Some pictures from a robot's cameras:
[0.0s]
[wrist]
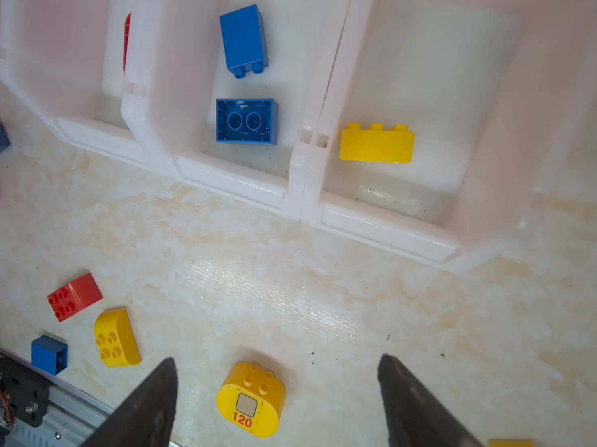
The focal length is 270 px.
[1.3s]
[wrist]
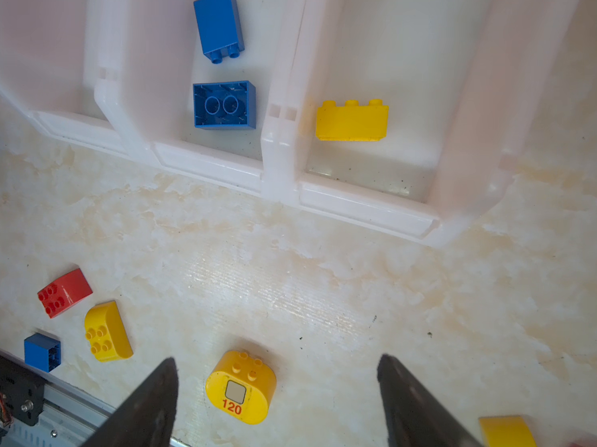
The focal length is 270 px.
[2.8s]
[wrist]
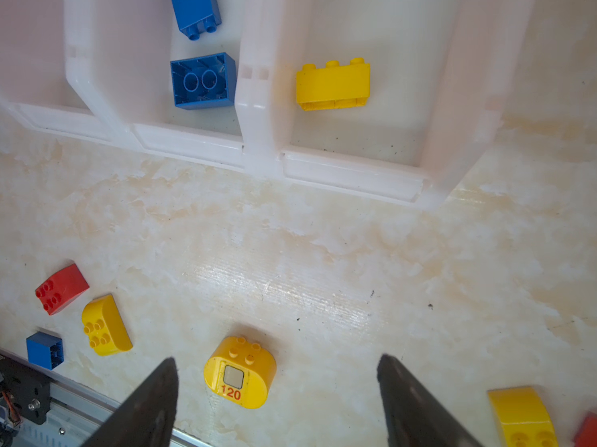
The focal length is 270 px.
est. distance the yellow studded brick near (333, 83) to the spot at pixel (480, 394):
260 millimetres
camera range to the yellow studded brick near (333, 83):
178 millimetres
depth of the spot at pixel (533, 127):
196 millimetres
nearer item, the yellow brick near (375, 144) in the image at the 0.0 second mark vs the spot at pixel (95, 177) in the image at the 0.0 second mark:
The yellow brick near (375, 144) in the image at the 0.0 second mark
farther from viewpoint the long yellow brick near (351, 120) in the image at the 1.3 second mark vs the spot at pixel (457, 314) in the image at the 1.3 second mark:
The spot at pixel (457, 314) in the image at the 1.3 second mark
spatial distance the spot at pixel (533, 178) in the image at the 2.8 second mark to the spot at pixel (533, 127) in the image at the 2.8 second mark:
32 millimetres
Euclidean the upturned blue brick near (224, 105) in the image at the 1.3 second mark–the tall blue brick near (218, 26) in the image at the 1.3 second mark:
57 millimetres
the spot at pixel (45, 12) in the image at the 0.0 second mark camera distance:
191 millimetres
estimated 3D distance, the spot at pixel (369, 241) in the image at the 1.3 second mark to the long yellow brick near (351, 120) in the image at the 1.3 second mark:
97 millimetres
